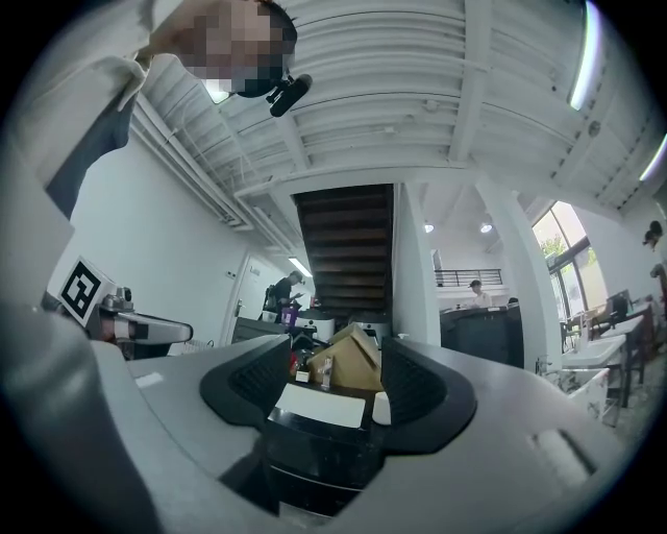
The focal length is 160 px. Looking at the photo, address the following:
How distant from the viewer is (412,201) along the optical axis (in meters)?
1.392

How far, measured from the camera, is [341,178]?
159.3 centimetres

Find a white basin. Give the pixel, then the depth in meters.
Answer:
[319, 406], 0.518 meters

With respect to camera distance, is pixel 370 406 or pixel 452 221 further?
pixel 452 221

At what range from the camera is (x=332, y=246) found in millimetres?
2415

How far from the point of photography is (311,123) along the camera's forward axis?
4.106 ft

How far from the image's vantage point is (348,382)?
0.724 meters

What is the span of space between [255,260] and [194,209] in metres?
1.536

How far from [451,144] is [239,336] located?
2.707m

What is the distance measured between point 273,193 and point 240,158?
65.2cm

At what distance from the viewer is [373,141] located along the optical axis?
1.372 m

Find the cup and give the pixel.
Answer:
(383,408)

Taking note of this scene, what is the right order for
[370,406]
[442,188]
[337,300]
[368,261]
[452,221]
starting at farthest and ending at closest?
[452,221], [442,188], [337,300], [368,261], [370,406]

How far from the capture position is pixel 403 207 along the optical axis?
1.689 metres

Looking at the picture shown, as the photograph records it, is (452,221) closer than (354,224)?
No

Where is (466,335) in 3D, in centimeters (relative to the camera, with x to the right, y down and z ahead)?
(95.6, 52.8, 89.1)

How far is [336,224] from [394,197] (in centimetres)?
89.5

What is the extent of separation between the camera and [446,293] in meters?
5.393

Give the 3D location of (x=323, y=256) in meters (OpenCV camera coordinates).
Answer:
(-0.180, -0.108, 2.417)
